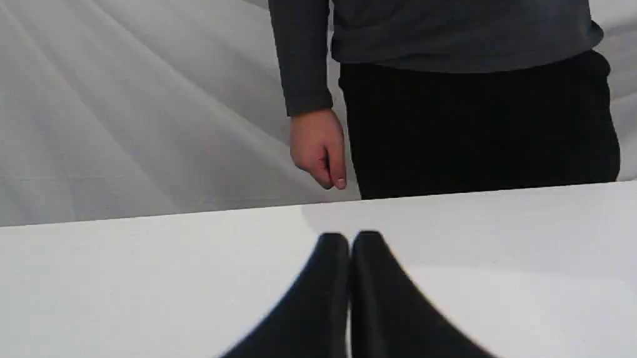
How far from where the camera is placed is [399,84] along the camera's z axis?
2.378 ft

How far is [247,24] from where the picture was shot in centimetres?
109.0

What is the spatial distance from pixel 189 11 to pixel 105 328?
71.2 centimetres

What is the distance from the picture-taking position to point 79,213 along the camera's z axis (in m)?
1.233

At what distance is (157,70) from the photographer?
111.5cm

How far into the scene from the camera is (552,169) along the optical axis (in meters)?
0.750

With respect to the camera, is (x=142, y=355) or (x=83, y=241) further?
(x=83, y=241)

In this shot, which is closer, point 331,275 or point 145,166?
point 331,275

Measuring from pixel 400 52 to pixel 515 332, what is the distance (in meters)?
0.373

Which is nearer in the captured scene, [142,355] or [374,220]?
[142,355]

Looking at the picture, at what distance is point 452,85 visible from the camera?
0.711 meters

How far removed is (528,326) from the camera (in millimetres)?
465

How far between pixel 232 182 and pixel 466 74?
2.156ft

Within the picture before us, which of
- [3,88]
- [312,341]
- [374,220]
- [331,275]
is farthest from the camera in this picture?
[3,88]

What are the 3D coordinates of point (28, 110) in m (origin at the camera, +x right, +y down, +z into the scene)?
(-0.570, -0.137, 1.137)

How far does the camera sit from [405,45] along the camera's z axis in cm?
69.1

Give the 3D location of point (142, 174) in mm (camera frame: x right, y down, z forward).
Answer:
(-368, -10, 1203)

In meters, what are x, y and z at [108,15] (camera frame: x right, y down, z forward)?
(-0.396, -0.308, 1.068)

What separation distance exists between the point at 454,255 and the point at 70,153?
89.2cm

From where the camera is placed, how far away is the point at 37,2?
105.3 centimetres

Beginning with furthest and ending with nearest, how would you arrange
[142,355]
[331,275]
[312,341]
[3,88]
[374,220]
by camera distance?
[3,88] → [374,220] → [142,355] → [331,275] → [312,341]

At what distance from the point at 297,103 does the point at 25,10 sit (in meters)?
0.651

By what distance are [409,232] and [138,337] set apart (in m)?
0.292
